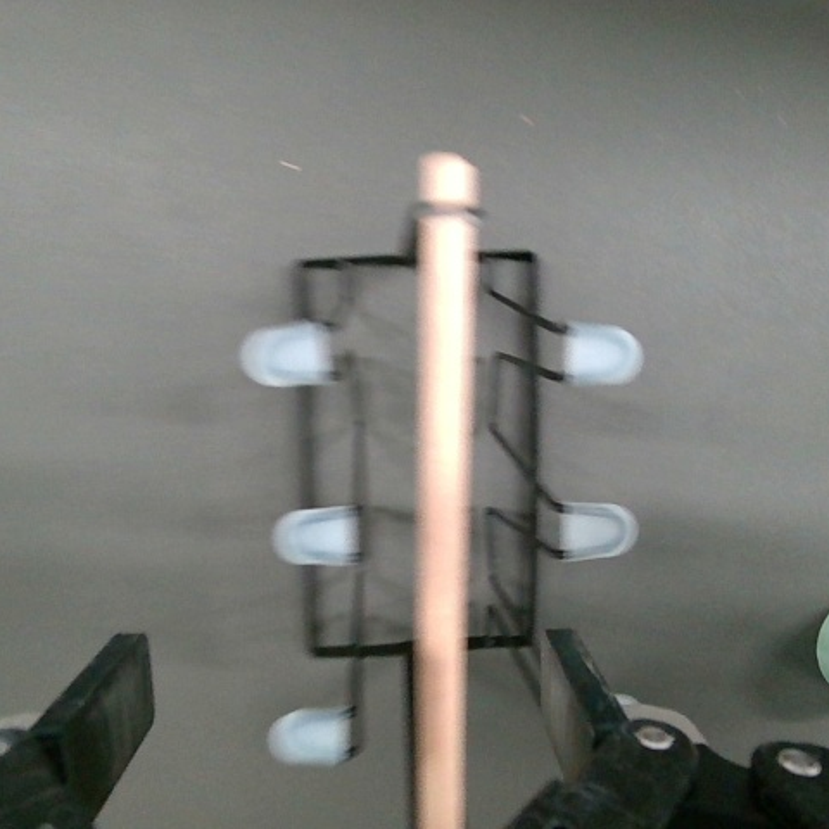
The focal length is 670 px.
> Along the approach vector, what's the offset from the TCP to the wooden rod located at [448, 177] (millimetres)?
Approx. 51 millimetres
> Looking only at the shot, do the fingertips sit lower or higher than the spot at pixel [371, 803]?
Higher
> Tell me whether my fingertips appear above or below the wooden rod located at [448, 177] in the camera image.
Below
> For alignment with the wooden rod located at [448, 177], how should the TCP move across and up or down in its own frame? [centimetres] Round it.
Right by 3 centimetres, up by 13 centimetres
